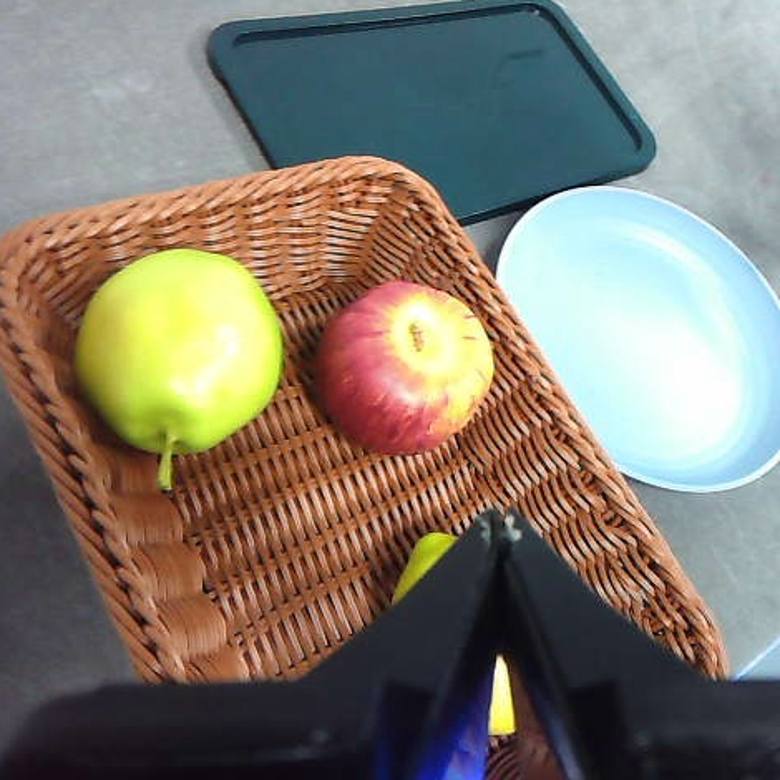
Would a person facing the camera need to reach to their left to get the green pear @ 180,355? Answer in JSON.
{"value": "no"}
Turn the picture a quarter turn clockwise: would the apple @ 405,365 be below or above the green pear? Answer in JSON.
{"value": "below"}
Which side of the brown wicker basket @ 243,573 would you tap to send it toward the middle of the picture, right or left? Answer in JSON.
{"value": "left"}
In a list sorted by decreasing x-coordinate, would an object exactly at the image centre come before or after the brown wicker basket @ 243,573? Answer in JSON.
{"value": "before"}
